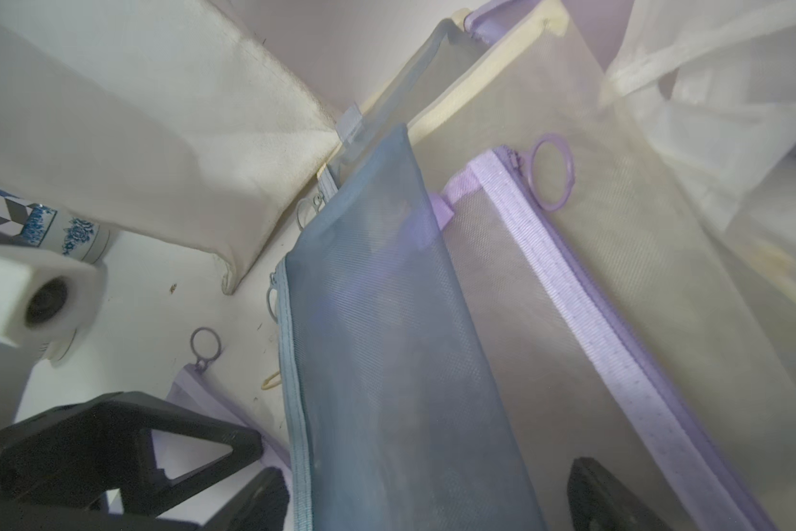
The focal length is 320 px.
Q: Give the along-axis distance from the fingertip plane to the blue pouch located at [381, 348].
A: Approximately 6.0 cm.
Q: side-to-side offset of the blue pouch located at [381, 348] from fingertips
A: 1.3 cm to the left.
Q: wrist camera vertical offset from the gripper's centerline to the blue pouch located at [381, 348]
A: 0.3 cm up.
